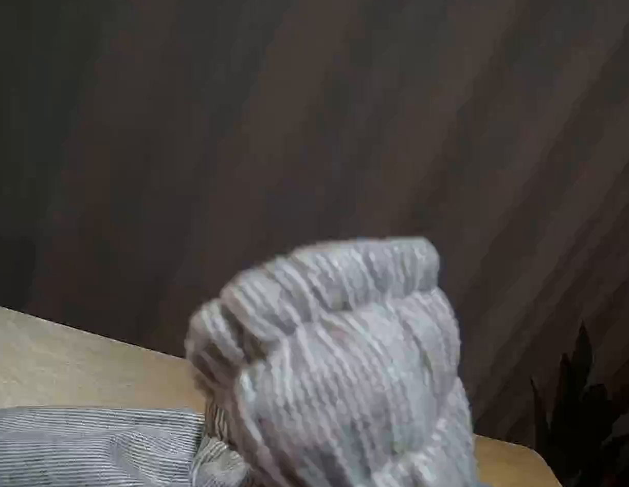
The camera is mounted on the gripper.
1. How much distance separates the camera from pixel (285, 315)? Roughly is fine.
8 centimetres.
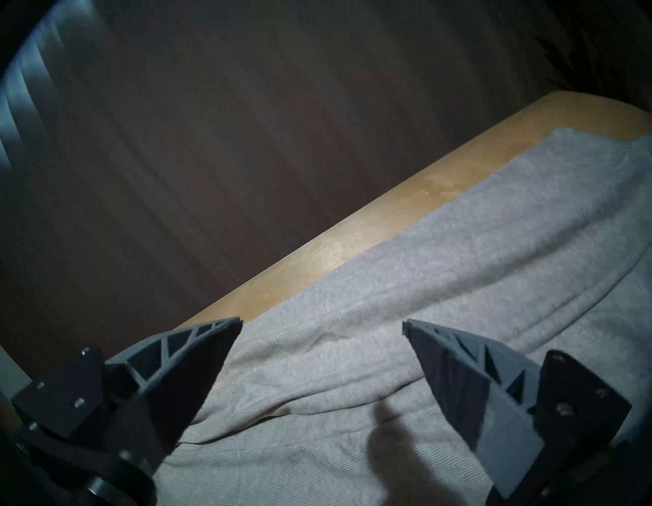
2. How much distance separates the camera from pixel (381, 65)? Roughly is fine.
74 centimetres.
